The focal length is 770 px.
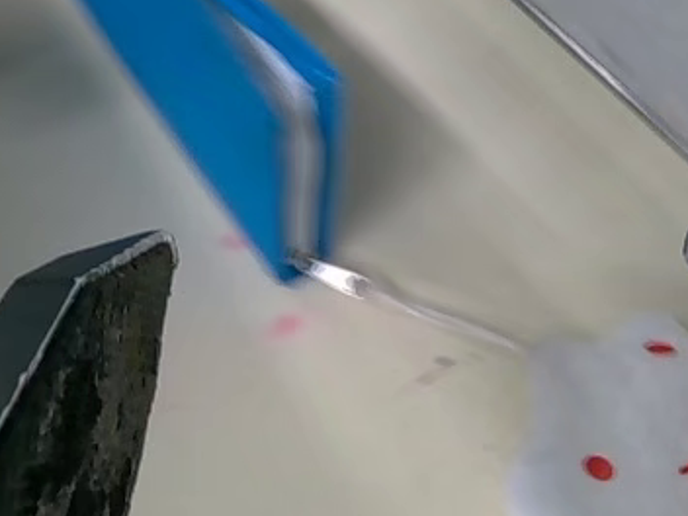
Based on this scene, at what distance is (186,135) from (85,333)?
0.730 ft

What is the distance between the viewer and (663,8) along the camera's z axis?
12.90 inches

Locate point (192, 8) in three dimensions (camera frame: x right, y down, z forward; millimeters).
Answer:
(-49, -80, 241)

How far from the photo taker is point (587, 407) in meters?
0.236

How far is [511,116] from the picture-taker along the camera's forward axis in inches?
11.77

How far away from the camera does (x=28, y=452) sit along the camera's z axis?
63 millimetres

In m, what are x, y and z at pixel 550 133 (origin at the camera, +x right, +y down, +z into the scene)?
(0.080, -0.048, 0.294)

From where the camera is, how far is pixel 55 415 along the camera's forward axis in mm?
67

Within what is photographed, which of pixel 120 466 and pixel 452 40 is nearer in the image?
pixel 120 466

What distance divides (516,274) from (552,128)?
69 millimetres

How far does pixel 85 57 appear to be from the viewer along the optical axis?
1.054 ft

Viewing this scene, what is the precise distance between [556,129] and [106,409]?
251 millimetres

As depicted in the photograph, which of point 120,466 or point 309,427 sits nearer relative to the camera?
point 120,466

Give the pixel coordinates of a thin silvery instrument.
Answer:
(387, 294)

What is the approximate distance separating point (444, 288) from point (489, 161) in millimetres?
58

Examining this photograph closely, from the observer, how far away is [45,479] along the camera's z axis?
2.58 inches

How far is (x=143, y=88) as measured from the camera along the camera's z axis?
1.006 feet
